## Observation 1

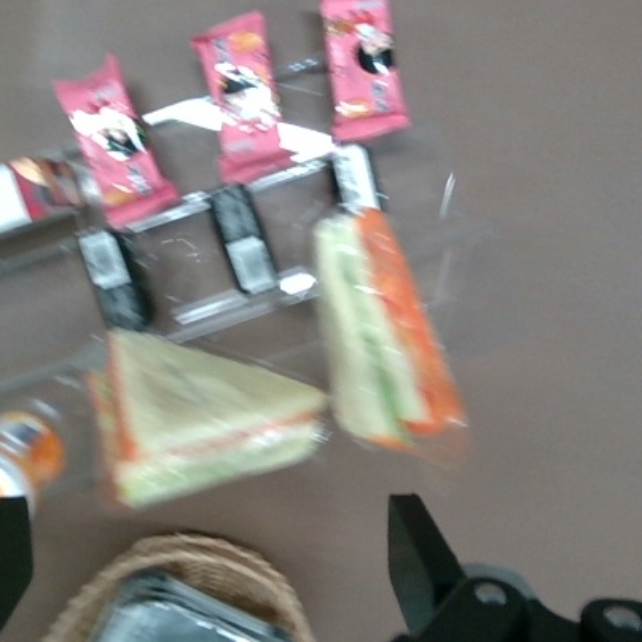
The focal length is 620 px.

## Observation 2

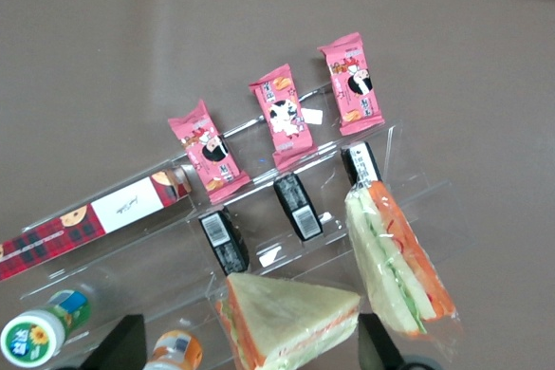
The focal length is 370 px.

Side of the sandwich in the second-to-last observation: left.
